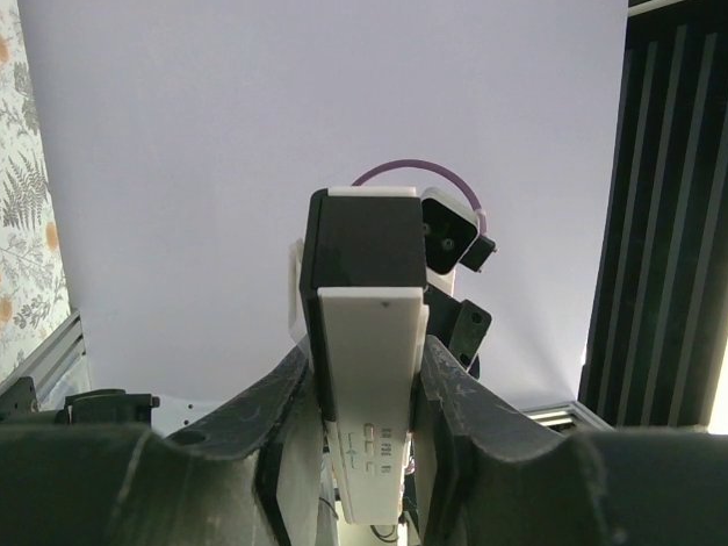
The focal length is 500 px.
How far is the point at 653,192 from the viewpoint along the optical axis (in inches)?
90.06

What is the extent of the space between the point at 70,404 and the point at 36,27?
0.517 meters

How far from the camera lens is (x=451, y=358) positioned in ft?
0.373

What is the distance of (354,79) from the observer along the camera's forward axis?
795 millimetres

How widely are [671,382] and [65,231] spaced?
2.571m

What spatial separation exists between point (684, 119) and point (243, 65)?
214.0cm

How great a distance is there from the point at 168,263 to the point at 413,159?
1.425 feet

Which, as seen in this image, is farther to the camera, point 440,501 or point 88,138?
point 88,138

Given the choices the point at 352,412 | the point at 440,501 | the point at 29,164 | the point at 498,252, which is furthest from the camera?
the point at 498,252

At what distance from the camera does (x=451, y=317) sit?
28.6 centimetres

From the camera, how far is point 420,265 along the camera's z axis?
0.091 m

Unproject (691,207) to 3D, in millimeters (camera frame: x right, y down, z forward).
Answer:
(1430, -287, 2113)

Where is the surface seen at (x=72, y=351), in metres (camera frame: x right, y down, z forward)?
(-0.434, 0.117, 0.754)

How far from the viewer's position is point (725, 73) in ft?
6.782

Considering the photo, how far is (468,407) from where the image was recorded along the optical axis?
0.281ft

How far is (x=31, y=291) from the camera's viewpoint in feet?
2.088

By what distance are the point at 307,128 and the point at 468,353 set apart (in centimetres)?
60.7

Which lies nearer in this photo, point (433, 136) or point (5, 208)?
point (5, 208)

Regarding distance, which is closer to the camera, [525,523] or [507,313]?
[525,523]

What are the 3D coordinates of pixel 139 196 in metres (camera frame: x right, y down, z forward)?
(-0.341, -0.116, 0.772)

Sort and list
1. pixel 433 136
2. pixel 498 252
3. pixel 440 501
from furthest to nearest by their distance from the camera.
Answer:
pixel 498 252, pixel 433 136, pixel 440 501

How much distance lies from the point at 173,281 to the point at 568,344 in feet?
2.510

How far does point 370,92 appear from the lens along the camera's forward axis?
0.804m
